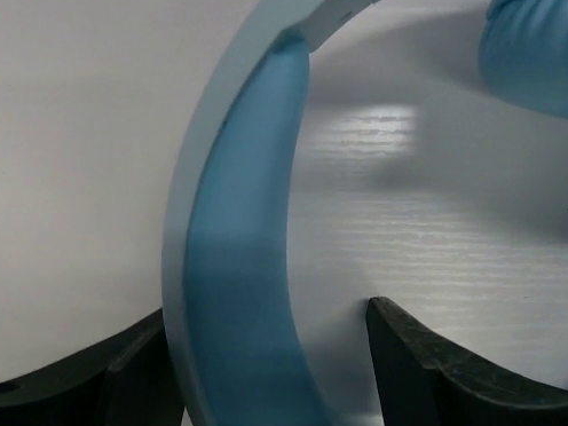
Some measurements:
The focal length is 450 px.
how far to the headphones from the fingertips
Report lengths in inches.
1.8
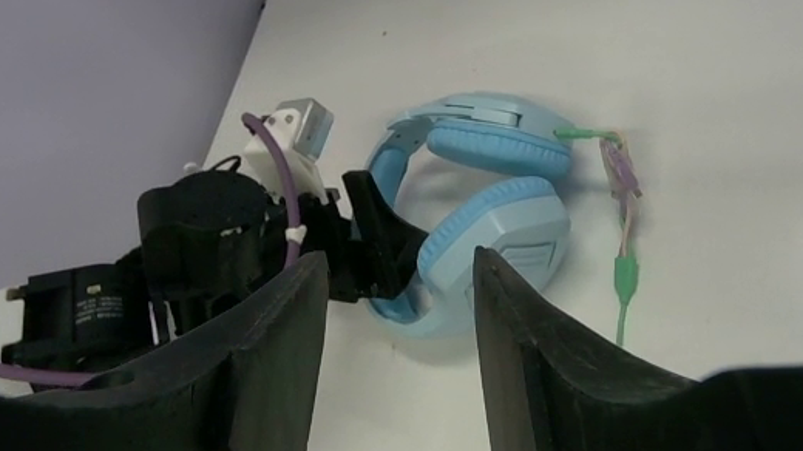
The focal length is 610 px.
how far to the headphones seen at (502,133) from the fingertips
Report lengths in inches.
10.9
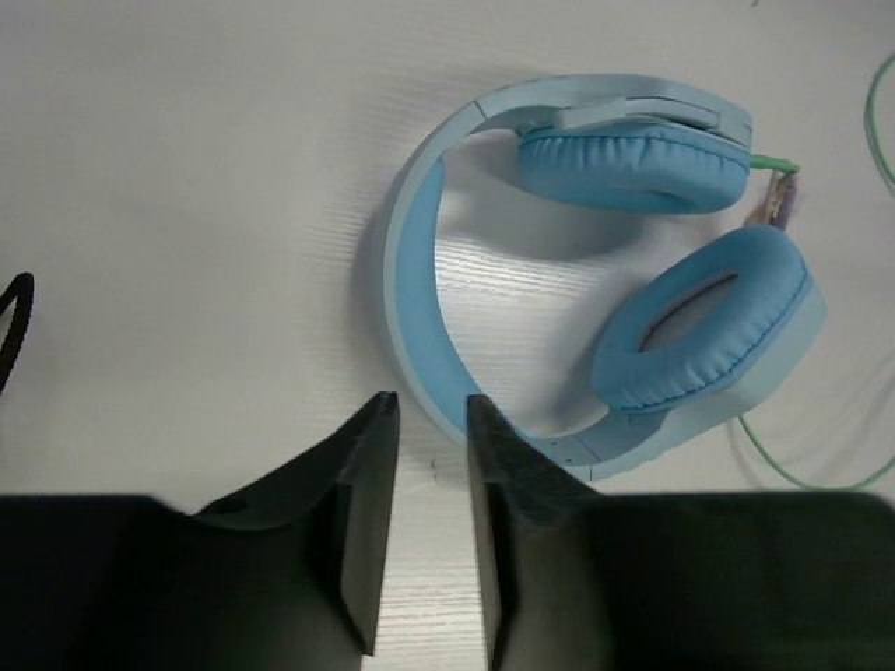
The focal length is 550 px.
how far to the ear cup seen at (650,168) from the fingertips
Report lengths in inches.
6.0
